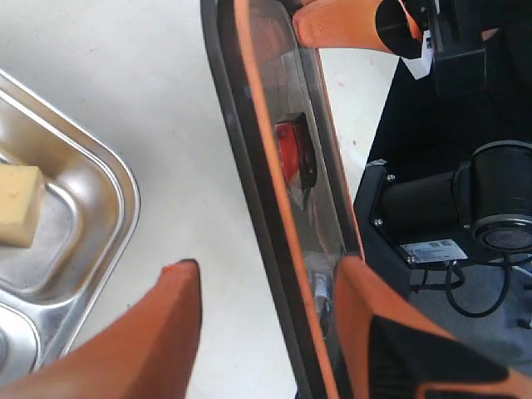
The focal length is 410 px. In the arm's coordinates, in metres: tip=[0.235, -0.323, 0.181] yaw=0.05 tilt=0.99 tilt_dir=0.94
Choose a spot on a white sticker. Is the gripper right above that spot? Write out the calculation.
White sticker: pixel (428, 249)
Going straight down, the gripper lands at: (91, 307)
Error right in the image ≈ 0.361 m
Error up in the image ≈ 0.072 m
Image right, in the arm's axes = (cos(yaw), sin(yaw)) = (cos(0.05), sin(0.05)) = (0.999, 0.050)
Image up, in the arm's axes = (-sin(yaw), cos(yaw)) = (-0.050, 0.999)
Move = error right · image right + error up · image up = 0.361 · (0.999, 0.050) + 0.072 · (-0.050, 0.999) = (0.357, 0.090) m
Goal = tip + move = (0.235, -0.323) + (0.357, 0.090) = (0.592, -0.233) m
Length of the move = √(0.357² + 0.090²) = 0.368 m
Lined up (within 0.02 m)? 0.368 ≥ 0.02, so no
